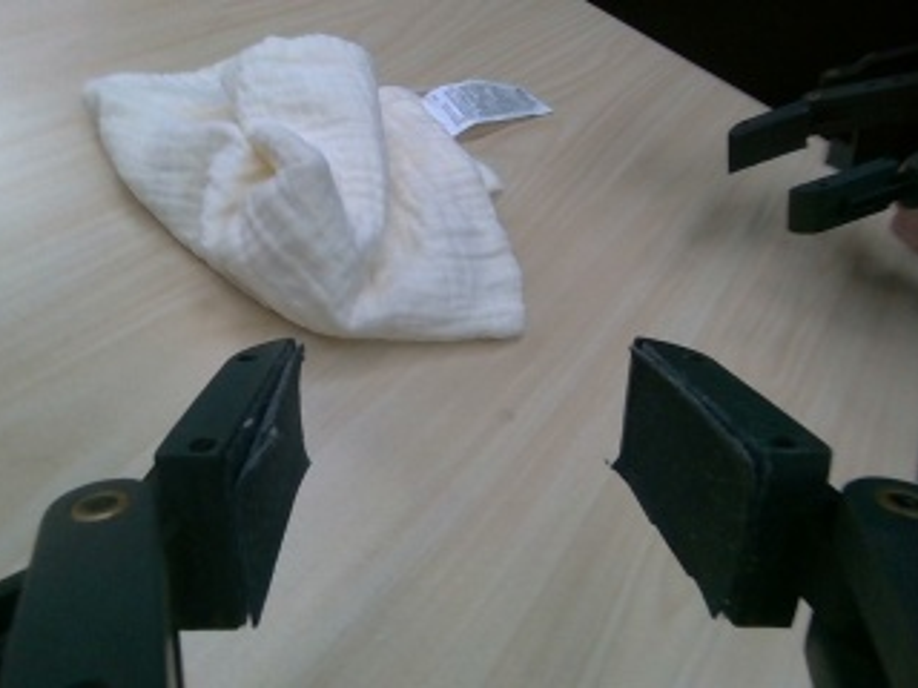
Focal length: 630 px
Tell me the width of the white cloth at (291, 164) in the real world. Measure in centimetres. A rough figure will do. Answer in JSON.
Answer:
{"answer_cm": 18}
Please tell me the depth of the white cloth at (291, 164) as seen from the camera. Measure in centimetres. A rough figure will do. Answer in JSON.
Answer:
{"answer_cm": 20}
